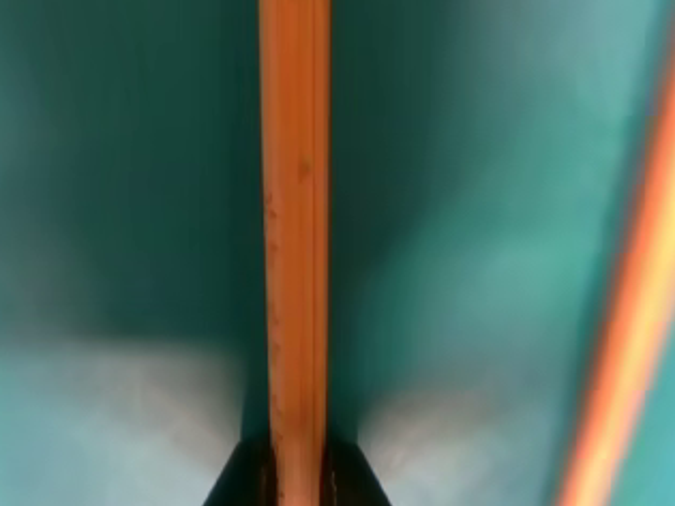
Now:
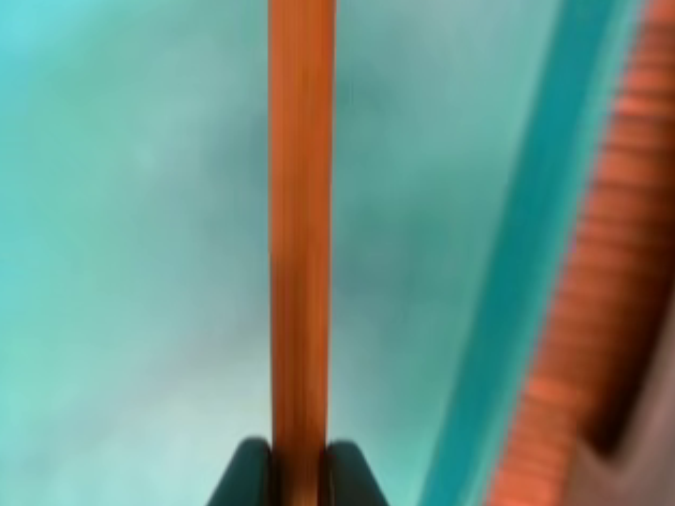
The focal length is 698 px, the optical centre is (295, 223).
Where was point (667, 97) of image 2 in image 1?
out of view
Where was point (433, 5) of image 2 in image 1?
out of view
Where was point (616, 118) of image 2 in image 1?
out of view
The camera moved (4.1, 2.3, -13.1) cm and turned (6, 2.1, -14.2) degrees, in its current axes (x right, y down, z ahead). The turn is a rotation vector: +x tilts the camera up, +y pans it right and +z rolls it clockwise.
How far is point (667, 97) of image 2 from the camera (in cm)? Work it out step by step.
Same point in image 1: out of view, so can't triangulate
Estimated depth ~ 19.8 cm
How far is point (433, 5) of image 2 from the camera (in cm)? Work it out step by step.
Same point in image 1: out of view, so can't triangulate
Estimated depth ~ 19.4 cm
